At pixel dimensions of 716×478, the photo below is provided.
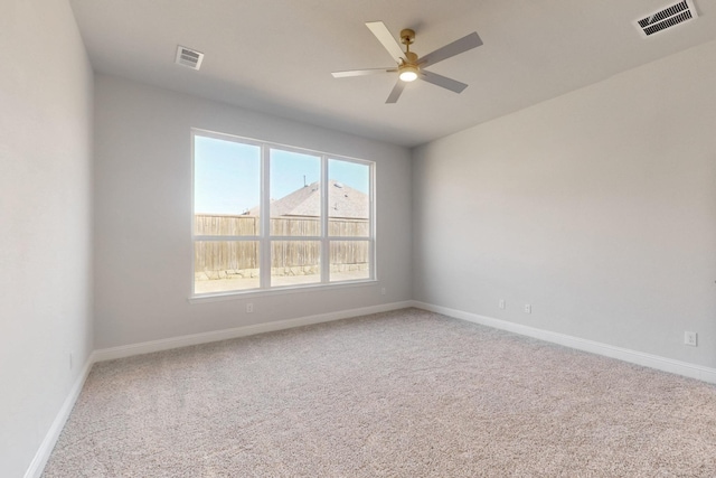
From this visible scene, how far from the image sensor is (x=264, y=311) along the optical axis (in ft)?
13.8

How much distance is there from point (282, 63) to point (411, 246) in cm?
361

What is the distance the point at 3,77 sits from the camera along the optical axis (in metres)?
1.35

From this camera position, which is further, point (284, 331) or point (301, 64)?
point (284, 331)

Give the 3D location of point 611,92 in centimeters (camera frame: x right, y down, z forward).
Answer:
(254, -147, 328)

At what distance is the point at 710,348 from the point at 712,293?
1.50ft

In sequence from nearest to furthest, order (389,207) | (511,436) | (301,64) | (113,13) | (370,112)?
(511,436) < (113,13) < (301,64) < (370,112) < (389,207)

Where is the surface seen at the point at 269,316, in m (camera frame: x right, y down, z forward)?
(-1.15, 1.00, 4.23)

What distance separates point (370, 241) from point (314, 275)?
3.75ft

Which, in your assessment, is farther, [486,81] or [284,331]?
[284,331]

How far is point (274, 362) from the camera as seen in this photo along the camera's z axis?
318 centimetres

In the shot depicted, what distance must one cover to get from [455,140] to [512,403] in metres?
3.75

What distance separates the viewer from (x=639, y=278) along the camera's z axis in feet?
10.3

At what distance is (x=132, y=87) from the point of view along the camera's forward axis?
3371 mm

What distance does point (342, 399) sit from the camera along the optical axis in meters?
2.46

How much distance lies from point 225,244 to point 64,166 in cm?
191

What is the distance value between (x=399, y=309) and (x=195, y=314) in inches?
122

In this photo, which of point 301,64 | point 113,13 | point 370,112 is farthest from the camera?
point 370,112

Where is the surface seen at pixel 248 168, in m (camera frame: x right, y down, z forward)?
(-1.40, -0.91, 4.21)

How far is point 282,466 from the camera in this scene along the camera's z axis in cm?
173

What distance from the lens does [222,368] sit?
9.88 ft

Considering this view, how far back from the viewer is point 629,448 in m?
1.86

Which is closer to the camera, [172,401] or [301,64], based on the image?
[172,401]
